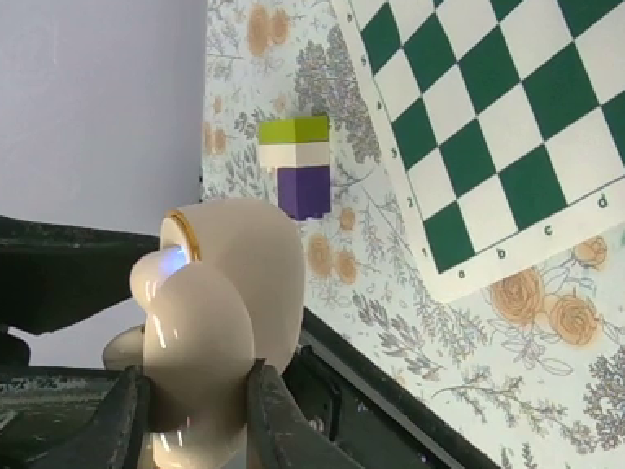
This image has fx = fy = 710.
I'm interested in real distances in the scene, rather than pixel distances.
the spot at (51,298) → the spot at (578,248) length:
29.4 cm
d(the spot at (373,129), the spot at (503,466)):
24.7 cm
nearest pick (the spot at (503,466), the spot at (578,248)):
the spot at (578,248)
